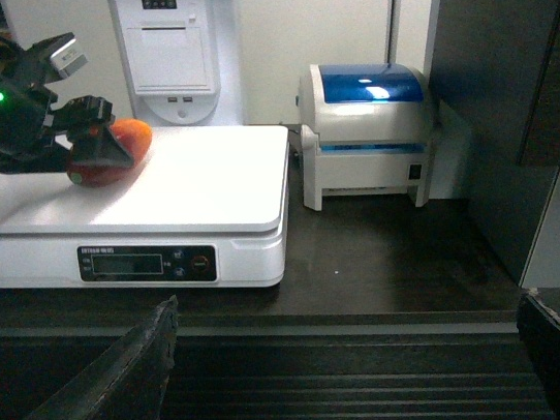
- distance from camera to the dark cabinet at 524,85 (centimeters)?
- I'd estimate 28.4 cm.
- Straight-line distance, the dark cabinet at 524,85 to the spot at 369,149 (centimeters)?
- Close to 25.1 cm.
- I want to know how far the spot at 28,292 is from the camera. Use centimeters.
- 43.1 cm.
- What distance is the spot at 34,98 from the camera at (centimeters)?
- I'd estimate 34.6 cm.
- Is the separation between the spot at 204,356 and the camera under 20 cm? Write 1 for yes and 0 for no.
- 0
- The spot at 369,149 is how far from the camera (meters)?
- About 0.528 m.
